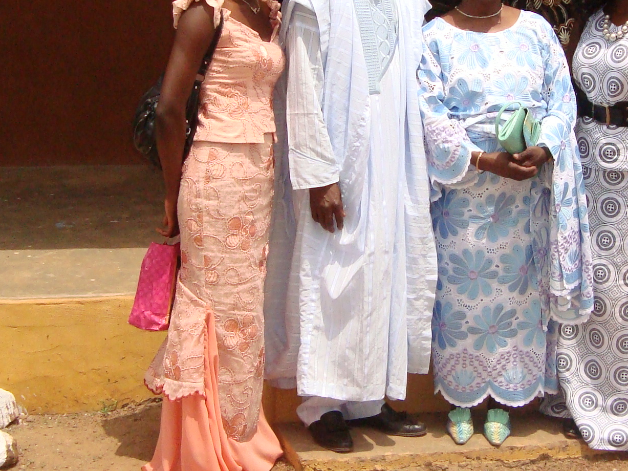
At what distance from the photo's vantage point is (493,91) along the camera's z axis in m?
3.64

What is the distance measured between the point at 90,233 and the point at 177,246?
1.57 metres

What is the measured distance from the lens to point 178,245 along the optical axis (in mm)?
3670

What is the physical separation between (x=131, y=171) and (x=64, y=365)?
8.55 feet

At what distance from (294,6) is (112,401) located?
1.69 meters

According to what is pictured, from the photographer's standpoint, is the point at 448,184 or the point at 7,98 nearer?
the point at 448,184

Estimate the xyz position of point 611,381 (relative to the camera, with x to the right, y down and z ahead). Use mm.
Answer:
(1068, 525, 3927)

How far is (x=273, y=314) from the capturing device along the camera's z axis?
3.81 metres

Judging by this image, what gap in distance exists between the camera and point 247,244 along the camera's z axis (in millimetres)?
3555

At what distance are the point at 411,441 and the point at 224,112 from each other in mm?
1335

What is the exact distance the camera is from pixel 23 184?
6.18 metres

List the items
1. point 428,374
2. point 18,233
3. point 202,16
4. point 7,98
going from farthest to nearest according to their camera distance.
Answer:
point 7,98 → point 18,233 → point 428,374 → point 202,16

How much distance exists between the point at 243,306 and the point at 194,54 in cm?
82

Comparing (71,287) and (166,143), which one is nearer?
(166,143)

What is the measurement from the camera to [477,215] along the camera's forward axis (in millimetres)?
3754

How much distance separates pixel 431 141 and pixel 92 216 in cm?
234

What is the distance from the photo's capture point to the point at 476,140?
12.0 feet

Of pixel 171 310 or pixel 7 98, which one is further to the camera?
pixel 7 98

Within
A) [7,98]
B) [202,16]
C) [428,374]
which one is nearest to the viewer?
[202,16]

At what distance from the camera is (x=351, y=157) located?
358 centimetres

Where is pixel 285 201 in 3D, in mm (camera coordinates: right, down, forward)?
(-94, -115, 3767)

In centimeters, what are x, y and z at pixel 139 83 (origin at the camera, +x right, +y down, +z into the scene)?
(-104, -91, 665)

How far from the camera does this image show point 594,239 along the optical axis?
152 inches
